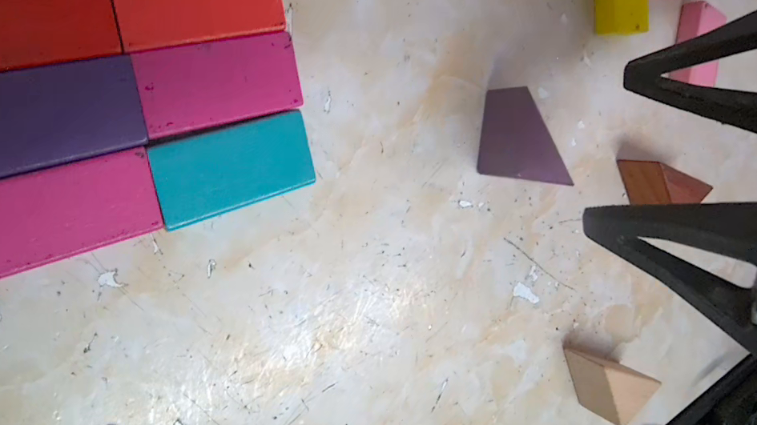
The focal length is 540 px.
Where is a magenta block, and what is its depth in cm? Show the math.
Position in the image: (213, 83)
Edge pixels: (139, 97), (295, 63)
Size in the image = √((295 - 139)² + (97 - 63)²) = 160 px
Real size ≈ 5.9 cm
Depth = focal length × real size / size in the image = 540 × 5.9 / 160 = 19.9 cm
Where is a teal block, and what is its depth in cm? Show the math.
Position in the image: (224, 170)
Edge pixels: (156, 189), (309, 151)
Size in the image = √((309 - 156)² + (189 - 151)²) = 158 px
Real size ≈ 5.9 cm
Depth = focal length × real size / size in the image = 540 × 5.9 / 158 = 20.2 cm
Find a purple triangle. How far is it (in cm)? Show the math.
Position in the image: (517, 150)
Edge pixels: (524, 179), (534, 101)
Size in the image = √((534 - 524)² + (179 - 101)²) = 79 px
Real size ≈ 3.6 cm
Depth = focal length × real size / size in the image = 540 × 3.6 / 79 = 24.6 cm
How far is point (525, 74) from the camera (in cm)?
29.6
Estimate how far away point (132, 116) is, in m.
0.186
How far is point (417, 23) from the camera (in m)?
0.260
